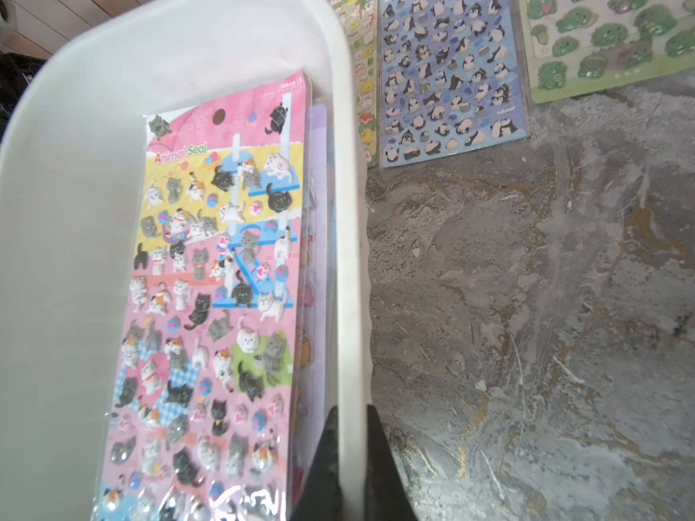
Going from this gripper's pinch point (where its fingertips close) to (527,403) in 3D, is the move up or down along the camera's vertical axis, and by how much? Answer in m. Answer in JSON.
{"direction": "down", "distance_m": 0.026}

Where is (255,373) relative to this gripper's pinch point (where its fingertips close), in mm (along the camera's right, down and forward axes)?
(-41, -8, 23)

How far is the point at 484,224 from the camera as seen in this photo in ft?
0.619

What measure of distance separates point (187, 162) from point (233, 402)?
0.349ft

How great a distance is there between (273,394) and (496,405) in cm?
13.2

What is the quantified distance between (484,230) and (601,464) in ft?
0.423

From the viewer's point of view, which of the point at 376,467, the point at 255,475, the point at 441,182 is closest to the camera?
the point at 376,467

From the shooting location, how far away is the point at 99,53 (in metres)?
0.126

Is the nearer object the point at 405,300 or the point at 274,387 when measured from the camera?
the point at 274,387

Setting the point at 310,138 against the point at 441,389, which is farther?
the point at 441,389

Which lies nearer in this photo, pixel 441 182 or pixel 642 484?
pixel 642 484

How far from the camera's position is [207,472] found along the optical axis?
0.120 metres

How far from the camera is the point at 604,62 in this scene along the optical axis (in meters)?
0.170

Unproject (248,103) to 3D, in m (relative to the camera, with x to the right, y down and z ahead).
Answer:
(-0.045, -0.067, 0.135)

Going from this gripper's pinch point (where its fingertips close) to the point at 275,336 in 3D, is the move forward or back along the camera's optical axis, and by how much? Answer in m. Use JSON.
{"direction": "forward", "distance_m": 0.022}

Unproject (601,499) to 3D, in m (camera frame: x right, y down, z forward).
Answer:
(0.127, 0.111, 0.142)

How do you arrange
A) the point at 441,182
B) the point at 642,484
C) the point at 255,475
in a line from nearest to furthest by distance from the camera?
the point at 255,475
the point at 642,484
the point at 441,182

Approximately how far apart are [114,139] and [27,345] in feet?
0.308

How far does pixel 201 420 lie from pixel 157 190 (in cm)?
10.5

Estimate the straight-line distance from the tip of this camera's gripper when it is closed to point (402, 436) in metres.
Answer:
0.115

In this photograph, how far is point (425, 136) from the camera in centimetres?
21.7

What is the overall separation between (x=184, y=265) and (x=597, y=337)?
214 millimetres

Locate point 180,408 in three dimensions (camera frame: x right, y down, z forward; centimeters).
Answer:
(-7.2, 6.0, 13.0)

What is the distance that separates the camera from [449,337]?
18.7 centimetres

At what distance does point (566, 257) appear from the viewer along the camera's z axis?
0.165 metres

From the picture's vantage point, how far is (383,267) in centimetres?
21.5

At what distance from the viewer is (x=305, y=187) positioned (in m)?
0.120
